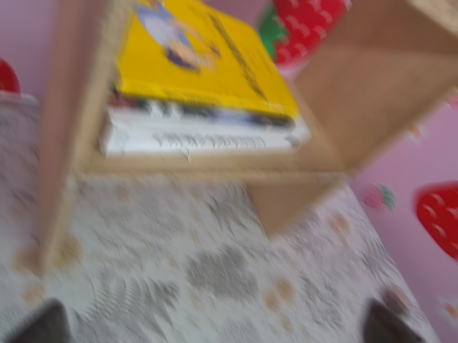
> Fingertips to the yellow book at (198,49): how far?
25.6 cm
